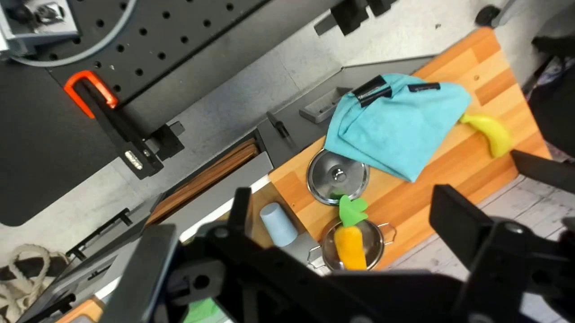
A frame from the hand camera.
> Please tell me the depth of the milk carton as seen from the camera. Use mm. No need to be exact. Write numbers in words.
Not in this picture.
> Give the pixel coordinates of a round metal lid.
(322,174)
